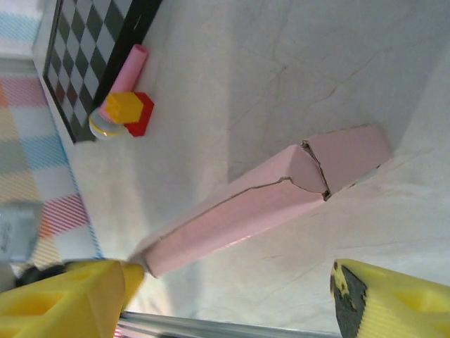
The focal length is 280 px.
1. From the camera's view, if the gripper moved a little leftward, would the space between it and the pink tube get smaller or larger?
smaller
2. Which side of the pink tube is its far side from the gripper, left or right, as the camera sees it?
left
3. Should someone behind the camera, looking the same way, grab the pink paper box at pixel (x=296, y=181) with their left or right hand if they want to reach across their body?
left
